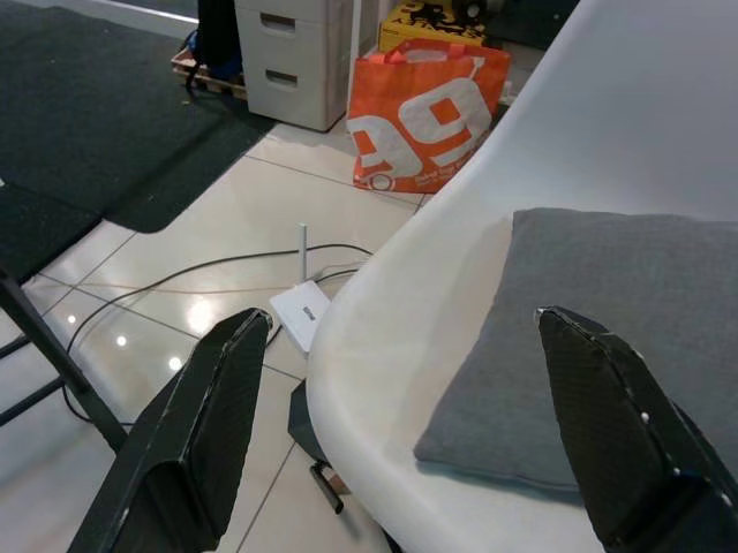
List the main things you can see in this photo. A white curved seat with a grey cushion, a white router, black cables, a printed shopping bag, a drawer cabinet, dark mats and two black gripper fingers are in view.
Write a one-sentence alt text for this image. A robot gripper's black fingers reach over a white seat with a grey cushion, with a router and an orange bag on the floor beyond.
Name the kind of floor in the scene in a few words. Shiny, light-coloured tiles with dark mats
closer one? point x=250, y=296 / point x=426, y=211
Use a full sentence. Comparing point x=250, y=296 with point x=426, y=211, the nearer to the camera is point x=426, y=211.
Which is nearer to the camera, would you say: the small white router located at x=303, y=315 or point x=111, y=191? Use a full sentence. Depth-wise, of the small white router located at x=303, y=315 and point x=111, y=191, the nearer is the small white router located at x=303, y=315.
Which one is less deep in the scene, point x=324, y=70 or point x=298, y=343? Use a full sentence. Between point x=324, y=70 and point x=298, y=343, the one closer to the camera is point x=298, y=343.
